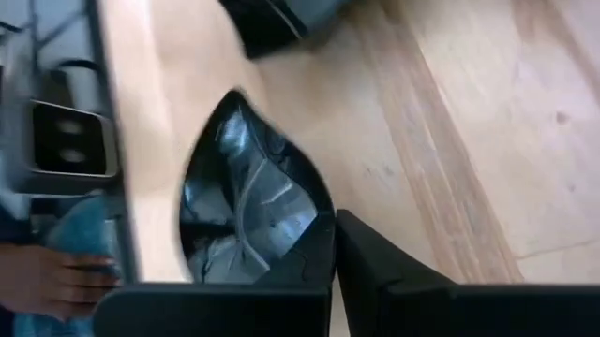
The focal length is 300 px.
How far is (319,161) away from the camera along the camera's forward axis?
0.469 ft

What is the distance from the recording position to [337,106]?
0.142 m

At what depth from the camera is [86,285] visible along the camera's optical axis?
43.1cm

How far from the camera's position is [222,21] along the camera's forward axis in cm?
17.7

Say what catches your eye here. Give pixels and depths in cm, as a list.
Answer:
- mini shaped plate (246, 202): 13.3 cm

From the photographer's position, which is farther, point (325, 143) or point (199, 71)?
point (199, 71)

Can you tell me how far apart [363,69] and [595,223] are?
10.2 cm

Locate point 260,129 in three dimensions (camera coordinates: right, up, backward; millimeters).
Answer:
(-17, 18, -132)

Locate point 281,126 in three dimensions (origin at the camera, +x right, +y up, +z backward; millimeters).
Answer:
(-9, 22, -153)

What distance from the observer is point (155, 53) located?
7.76 inches

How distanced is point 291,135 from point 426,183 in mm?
66

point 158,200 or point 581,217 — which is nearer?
point 581,217

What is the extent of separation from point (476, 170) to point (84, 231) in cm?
57.0

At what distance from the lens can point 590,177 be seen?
0.337 ft

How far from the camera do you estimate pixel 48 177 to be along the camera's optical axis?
0.510 feet

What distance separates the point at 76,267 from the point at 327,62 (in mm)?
504

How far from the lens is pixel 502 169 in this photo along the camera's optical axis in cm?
11.3

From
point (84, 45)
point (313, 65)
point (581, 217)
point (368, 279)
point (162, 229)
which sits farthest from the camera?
point (84, 45)
